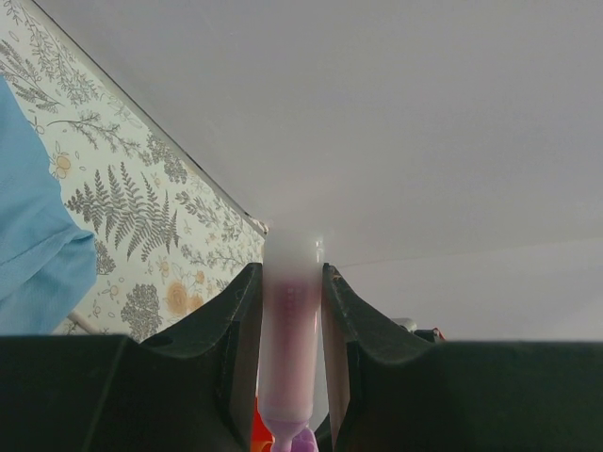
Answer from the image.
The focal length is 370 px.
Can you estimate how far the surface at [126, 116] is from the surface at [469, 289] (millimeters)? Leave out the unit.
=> 779
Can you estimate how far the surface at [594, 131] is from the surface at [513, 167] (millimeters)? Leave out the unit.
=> 106
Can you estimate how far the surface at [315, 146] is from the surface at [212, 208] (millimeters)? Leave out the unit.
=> 175
